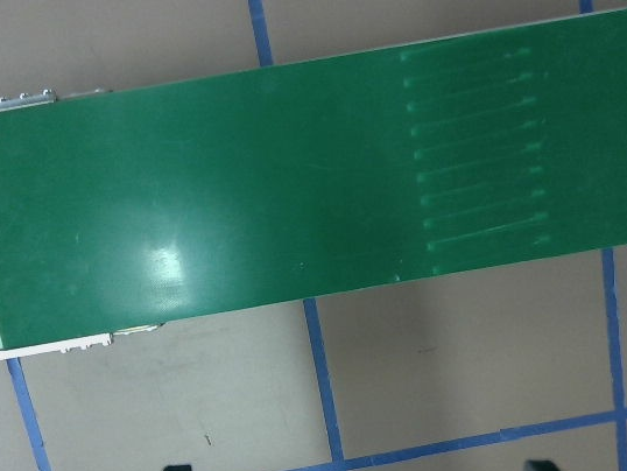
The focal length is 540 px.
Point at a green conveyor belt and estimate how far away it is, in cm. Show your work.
Pixel: (421, 160)
Endpoints: (310, 62), (348, 290)
Apparent span = √((348 − 310)² + (290 − 62)²) = 231 px
Real span ≈ 14.7 cm
Depth = focal length × real span ÷ apparent span = 540 × 14.7 ÷ 231 = 34.4 cm
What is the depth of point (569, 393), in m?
0.450
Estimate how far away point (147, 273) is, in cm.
35.3
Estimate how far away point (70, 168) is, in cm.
34.3
